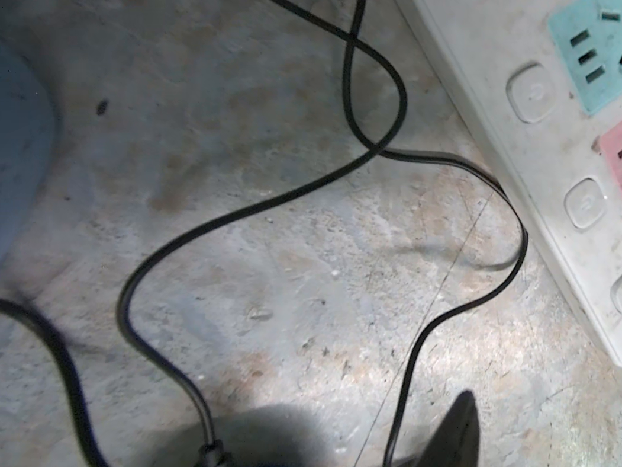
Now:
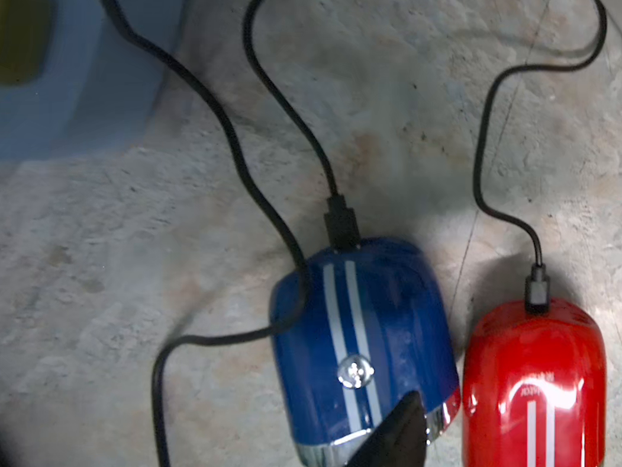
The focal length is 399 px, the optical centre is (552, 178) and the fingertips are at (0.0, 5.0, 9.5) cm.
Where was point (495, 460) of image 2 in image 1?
out of view
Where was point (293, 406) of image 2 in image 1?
out of view
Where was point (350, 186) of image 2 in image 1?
[227, 409]
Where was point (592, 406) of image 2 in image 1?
out of view
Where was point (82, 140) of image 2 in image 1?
out of view
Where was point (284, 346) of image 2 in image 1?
out of view
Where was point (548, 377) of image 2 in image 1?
out of view
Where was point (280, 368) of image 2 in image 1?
out of view
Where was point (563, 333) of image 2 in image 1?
out of view
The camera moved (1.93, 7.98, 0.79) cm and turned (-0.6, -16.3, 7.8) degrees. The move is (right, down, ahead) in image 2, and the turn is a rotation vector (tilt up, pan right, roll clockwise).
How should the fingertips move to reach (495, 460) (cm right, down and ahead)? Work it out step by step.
In image 1: out of view, so can't triangulate
Depth ≈ 14.2 cm
Right of the camera ≈ -2.0 cm
Down from the camera ≈ 9.4 cm
Offset = (right, down, depth) - fingertips = (-2.0, 9.4, 14.2) - (0.0, 5.0, 9.5) = (-2.0, 4.4, 4.7) cm
Between the fingers? no
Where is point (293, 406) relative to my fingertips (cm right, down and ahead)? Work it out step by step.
In image 1: out of view, so can't triangulate
Depth ≈ 12.8 cm
Right of the camera ≈ -8.4 cm
Down from the camera ≈ 6.9 cm
Offset = (right, down, depth) - fingertips = (-8.4, 6.9, 12.8) - (0.0, 5.0, 9.5) = (-8.4, 1.9, 3.3) cm
Between the fingers? no
